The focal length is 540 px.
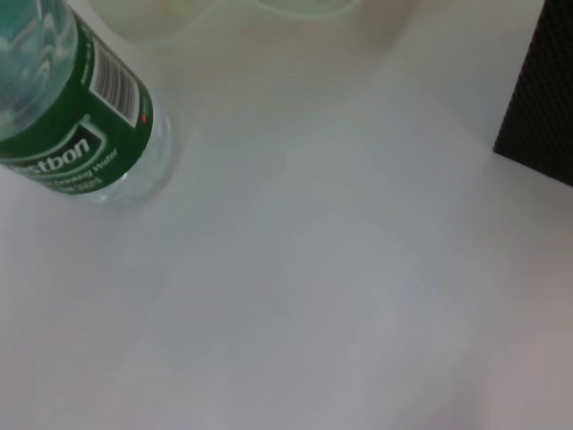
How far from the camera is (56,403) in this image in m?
0.227

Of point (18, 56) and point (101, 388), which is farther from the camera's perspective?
point (101, 388)

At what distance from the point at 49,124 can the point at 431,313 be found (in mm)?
150

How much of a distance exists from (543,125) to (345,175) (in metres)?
0.078

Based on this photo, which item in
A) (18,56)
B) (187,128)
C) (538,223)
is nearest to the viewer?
(18,56)

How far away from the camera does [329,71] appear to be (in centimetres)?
24.3

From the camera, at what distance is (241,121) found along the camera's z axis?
24.5 centimetres

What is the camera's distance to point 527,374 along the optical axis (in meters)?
0.196

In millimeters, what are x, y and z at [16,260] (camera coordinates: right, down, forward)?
(-125, 20, 248)

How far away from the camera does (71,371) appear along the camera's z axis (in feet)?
0.753

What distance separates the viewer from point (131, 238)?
0.789 ft

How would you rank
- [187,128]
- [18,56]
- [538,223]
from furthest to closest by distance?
[187,128]
[538,223]
[18,56]

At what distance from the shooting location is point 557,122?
0.574 ft

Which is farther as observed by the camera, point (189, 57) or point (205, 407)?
point (189, 57)

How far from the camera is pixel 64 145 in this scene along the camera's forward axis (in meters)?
0.185

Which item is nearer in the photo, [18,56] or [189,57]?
[18,56]

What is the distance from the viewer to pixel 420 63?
236mm

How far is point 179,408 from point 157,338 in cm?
3.0

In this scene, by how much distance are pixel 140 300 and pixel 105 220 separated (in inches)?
1.62

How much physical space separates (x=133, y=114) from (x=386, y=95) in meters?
0.106

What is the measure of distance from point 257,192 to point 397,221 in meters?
0.061

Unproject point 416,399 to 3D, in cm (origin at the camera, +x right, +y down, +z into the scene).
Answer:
(4.6, 6.7, 20.1)

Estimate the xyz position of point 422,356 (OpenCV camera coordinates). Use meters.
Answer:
(0.049, 0.052, 0.204)
